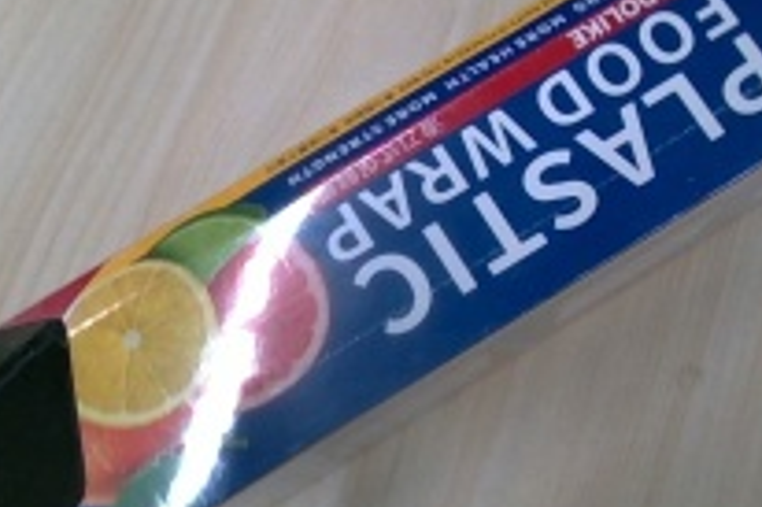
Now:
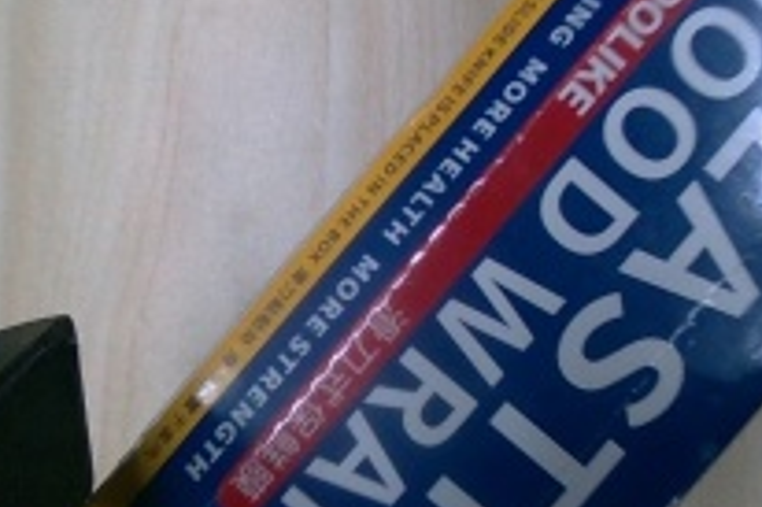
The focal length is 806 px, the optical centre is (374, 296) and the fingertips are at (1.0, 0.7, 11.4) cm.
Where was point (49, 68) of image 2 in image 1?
[259, 4]
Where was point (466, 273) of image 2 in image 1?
[485, 114]
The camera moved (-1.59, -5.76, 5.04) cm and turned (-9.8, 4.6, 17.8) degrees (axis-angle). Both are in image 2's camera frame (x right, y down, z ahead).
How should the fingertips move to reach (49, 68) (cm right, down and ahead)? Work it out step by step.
Match in image 1: (259, 4)
Lens distortion: small
Without the rotation = (259, 4) rotated by (9.8, -4.6, -17.8) degrees = (66, -103)
Parallax in y = -103 − 68 = -171 px
Pixels from centre = -103 − 296 = -399 px
Depth = (focal length × move down − pixels from centre × move ahead) / parallax = (806 × (-5.76) − (-399) × 5.04) / (-171) = (-4642.56 − (-2010.96)) / (-171) = -2631.6 / (-171) = 15.4 cm
Right of the camera = (x − centre x) × depth / focal length = (49 − 374) × 15.4 / 806 = -6.2 cm
Down from the camera = (y − centre y) × depth / focal length = (68 − 296) × 15.4 / 806 = -4.4 cm
From the fingertips = (right, down, depth) − fingertips = (-6.2, -4.4, 15.4) − (1.0, 0.7, 11.4) = (-7.2, -5.1, 4.0) cm
Would the fingertips close on that exact spot? no
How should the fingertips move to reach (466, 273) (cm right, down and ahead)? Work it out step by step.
Match in image 1: (485, 114)
Lens distortion: small
Without the rotation = (485, 114) rotated by (9.8, -4.6, -17.8) degrees = (339, -52)
Parallax in y = -52 − 273 = -325 px
Pixels from centre = -52 − 296 = -348 px
Depth = (focal length × move down − pixels from centre × move ahead) / parallax = (806 × (-5.76) − (-348) × 5.04) / (-325) = (-4642.56 − (-1753.92)) / (-325) = -2888.64 / (-325) = 8.9 cm
Right of the camera = (x − centre x) × depth / focal length = (466 − 374) × 8.9 / 806 = 1.0 cm
Down from the camera = (y − centre y) × depth / focal length = (273 − 296) × 8.9 / 806 = -0.3 cm
From the fingertips = (right, down, depth) − fingertips = (1.0, -0.3, 8.9) − (1.0, 0.7, 11.4) = (0.0, -1.0, -2.5) cm
Would the fingertips close on that exact spot? maybe
